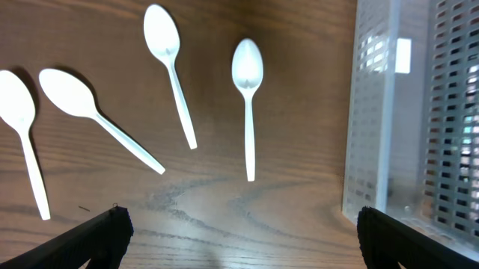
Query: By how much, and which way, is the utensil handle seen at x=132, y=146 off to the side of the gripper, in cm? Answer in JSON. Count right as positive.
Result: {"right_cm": -12.9}
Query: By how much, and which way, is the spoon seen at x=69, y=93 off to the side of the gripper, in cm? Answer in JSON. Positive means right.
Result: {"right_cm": -19.5}
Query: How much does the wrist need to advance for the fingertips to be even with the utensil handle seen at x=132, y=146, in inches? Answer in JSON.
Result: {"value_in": 7.1}
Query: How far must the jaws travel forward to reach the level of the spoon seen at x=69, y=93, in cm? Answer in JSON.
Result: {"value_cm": 19.5}
